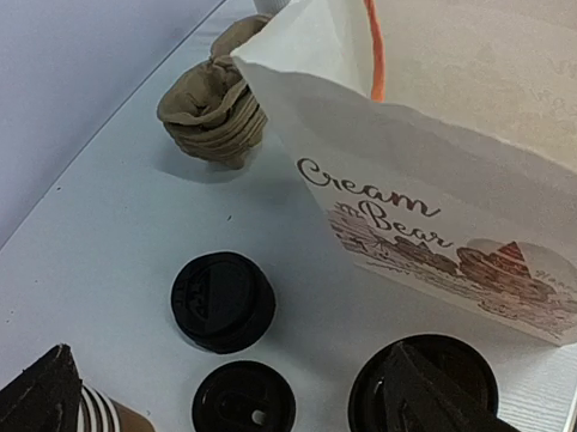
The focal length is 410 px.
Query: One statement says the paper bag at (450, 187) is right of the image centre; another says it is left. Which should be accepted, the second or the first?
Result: The first
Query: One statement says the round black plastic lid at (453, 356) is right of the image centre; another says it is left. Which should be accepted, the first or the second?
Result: The first
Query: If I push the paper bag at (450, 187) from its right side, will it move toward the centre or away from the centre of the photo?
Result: Toward the centre
